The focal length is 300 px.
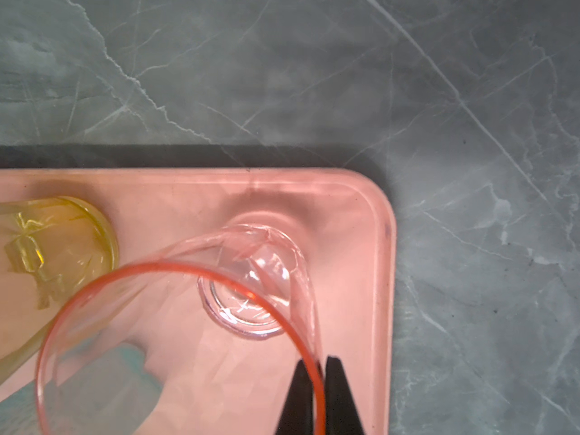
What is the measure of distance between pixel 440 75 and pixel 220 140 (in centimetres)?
12.6

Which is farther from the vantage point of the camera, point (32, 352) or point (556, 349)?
point (556, 349)

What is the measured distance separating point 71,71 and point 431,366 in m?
0.272

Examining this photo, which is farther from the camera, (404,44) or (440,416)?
(440,416)

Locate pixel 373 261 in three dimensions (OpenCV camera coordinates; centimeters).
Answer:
(5.2, 2.5, 18.1)

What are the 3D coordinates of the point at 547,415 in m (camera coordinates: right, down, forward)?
(0.176, 0.126, 0.199)

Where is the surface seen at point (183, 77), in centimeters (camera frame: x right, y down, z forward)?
(-5.7, -7.3, 17.0)

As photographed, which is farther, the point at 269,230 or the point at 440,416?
the point at 440,416

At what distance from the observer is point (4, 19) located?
172 millimetres

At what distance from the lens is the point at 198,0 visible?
0.160 meters

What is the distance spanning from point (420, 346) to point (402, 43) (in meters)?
0.172

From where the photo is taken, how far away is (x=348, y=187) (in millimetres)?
171

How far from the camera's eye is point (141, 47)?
0.552ft

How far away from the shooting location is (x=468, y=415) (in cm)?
20.4

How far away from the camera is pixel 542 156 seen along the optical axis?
0.160m

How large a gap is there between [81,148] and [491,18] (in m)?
0.236

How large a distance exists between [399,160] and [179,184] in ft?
0.414

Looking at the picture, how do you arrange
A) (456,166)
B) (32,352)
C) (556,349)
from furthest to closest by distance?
1. (556,349)
2. (456,166)
3. (32,352)

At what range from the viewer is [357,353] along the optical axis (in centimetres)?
19.7

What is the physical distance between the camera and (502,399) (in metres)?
0.199

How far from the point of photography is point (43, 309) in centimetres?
14.4

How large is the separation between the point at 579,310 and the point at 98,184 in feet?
0.989

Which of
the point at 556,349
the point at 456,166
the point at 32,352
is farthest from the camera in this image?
the point at 556,349
